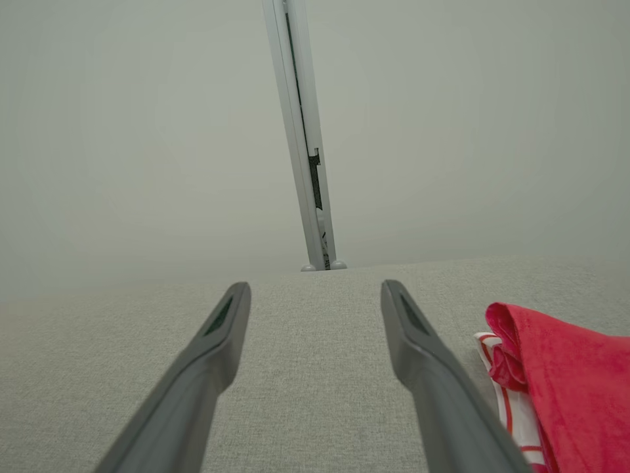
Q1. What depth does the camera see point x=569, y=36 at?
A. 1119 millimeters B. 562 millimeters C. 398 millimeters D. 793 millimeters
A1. B

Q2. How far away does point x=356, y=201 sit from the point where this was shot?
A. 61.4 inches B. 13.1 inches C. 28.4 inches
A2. C

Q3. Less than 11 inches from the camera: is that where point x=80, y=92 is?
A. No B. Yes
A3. A

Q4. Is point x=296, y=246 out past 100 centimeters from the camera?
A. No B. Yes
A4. A

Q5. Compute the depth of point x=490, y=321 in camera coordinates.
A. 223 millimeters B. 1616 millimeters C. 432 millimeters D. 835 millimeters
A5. A

